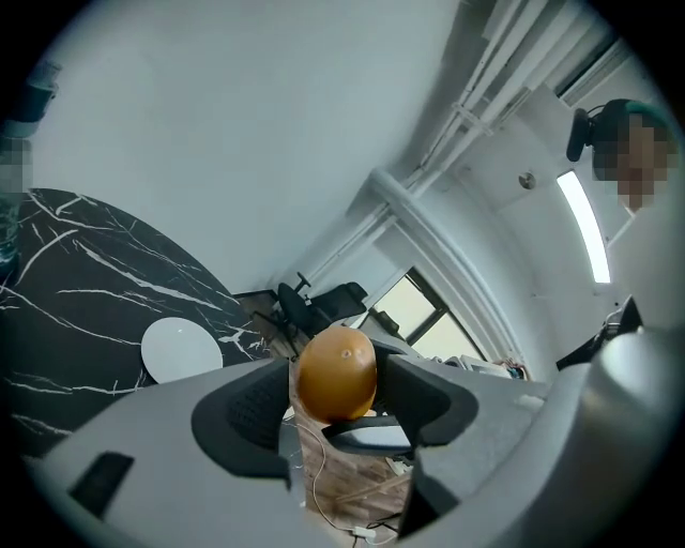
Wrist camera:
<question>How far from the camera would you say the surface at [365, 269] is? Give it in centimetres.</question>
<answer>About 215.6 cm.</answer>
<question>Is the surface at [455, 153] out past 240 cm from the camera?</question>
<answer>Nope</answer>
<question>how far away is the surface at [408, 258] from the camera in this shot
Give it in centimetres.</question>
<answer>Roughly 214.5 cm.</answer>
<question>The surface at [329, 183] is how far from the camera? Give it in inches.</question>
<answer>Its depth is about 48.1 in.</answer>
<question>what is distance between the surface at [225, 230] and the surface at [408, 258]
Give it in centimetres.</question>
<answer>208.5 cm or so.</answer>
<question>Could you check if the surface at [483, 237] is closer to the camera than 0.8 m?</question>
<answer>Nope</answer>
